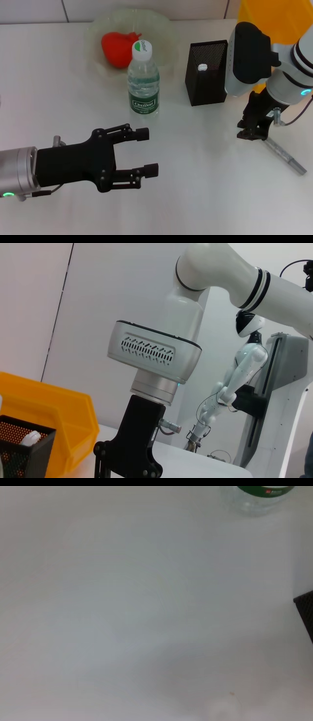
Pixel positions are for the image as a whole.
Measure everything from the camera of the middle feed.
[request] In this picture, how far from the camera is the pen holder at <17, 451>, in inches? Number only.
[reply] 11.8
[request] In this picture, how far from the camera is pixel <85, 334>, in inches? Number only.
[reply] 33.2
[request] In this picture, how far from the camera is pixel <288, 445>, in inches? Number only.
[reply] 71.4
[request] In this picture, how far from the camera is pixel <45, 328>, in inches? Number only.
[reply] 31.5
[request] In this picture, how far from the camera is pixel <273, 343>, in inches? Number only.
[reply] 77.7
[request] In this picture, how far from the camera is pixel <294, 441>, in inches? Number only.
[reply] 101.7
